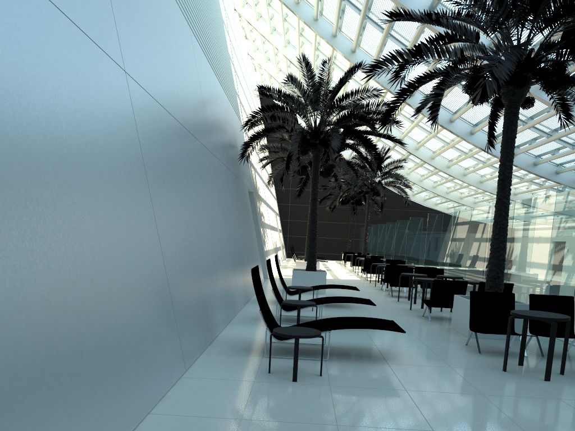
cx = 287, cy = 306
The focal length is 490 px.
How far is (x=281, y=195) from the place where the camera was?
38.6m

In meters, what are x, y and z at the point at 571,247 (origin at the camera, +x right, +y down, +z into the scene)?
(4.80, -1.00, 8.28)

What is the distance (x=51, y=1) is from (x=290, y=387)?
3915 mm

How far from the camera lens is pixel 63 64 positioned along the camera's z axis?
367 centimetres

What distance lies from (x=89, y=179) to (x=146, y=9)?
4.01 m

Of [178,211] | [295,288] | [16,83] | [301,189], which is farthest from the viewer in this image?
[301,189]

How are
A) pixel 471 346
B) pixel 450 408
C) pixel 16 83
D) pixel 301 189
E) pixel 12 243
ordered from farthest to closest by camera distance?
1. pixel 301 189
2. pixel 471 346
3. pixel 450 408
4. pixel 16 83
5. pixel 12 243

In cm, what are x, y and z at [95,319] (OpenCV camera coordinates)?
(-137, 9, 351)

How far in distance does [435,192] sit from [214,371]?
96.3ft

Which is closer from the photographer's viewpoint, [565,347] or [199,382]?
[199,382]

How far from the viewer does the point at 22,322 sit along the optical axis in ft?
8.62

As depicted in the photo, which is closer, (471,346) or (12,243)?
(12,243)

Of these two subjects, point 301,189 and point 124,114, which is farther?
point 301,189

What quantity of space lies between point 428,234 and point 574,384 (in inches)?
449

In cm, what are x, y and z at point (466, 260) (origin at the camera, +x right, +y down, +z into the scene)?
(510, -132, 1396)

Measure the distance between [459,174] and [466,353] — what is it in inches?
827

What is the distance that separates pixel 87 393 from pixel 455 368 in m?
4.70

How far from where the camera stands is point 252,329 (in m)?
8.33

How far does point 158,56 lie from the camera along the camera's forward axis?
6752 millimetres

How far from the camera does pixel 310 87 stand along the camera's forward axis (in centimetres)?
1322

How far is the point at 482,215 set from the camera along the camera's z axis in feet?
42.4

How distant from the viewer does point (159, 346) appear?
4780mm

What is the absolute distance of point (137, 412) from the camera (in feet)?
13.0
